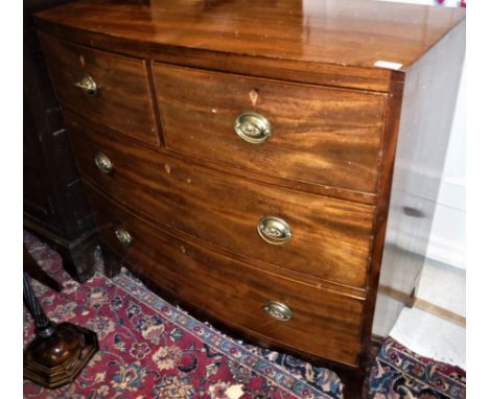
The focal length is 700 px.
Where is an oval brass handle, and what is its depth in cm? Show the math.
Pixel: (253, 127)
Endpoints: (236, 120), (271, 135)
Span in the image = sqrt((271 - 236)**2 + (135 - 120)**2) = 38 px
True span ~ 8.8 cm
Depth = focal length * true span / span in the image = 700 * 8.8 / 38 = 162.1 cm
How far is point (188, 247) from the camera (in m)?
2.001
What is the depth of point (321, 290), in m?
1.784
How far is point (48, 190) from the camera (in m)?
2.384
